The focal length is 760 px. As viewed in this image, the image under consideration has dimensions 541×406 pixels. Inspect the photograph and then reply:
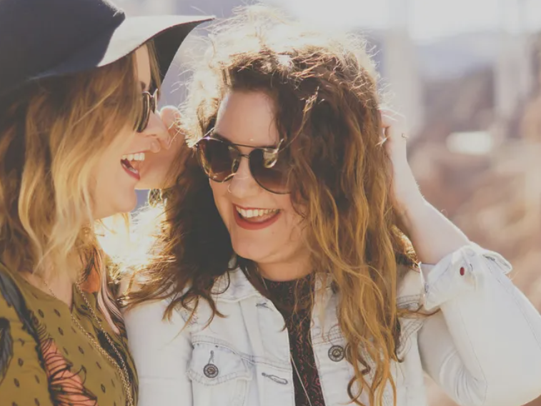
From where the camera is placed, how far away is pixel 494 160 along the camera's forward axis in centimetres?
1226

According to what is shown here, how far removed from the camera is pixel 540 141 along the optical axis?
1078 cm

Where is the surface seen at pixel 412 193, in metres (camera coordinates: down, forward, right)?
(-0.03, 2.34, 0.44)

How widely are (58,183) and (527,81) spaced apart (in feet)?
49.9

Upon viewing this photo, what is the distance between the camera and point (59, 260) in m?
1.82

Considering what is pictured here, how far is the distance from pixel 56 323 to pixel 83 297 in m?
0.24

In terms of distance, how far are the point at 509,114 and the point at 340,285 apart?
13.1m

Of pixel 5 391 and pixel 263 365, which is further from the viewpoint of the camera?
pixel 263 365

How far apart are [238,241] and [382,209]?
0.45 m

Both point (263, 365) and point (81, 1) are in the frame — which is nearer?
point (81, 1)

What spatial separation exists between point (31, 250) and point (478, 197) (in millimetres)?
9843

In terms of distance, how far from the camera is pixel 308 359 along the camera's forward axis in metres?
2.30

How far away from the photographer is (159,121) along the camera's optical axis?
2.17m

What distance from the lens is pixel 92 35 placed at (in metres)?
1.78

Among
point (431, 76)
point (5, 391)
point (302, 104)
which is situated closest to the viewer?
point (5, 391)

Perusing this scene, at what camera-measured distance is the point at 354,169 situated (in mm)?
2210

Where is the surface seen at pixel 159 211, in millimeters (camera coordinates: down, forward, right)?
(27, 2504, -366)

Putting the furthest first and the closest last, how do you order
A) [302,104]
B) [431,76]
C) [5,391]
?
1. [431,76]
2. [302,104]
3. [5,391]

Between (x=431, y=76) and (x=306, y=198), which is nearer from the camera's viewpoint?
(x=306, y=198)

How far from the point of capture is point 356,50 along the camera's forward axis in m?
2.35

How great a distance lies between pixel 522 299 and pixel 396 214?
0.45 m

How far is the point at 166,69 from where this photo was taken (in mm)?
2285

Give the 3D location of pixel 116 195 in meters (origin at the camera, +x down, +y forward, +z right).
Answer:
(-0.02, 1.97, -0.40)
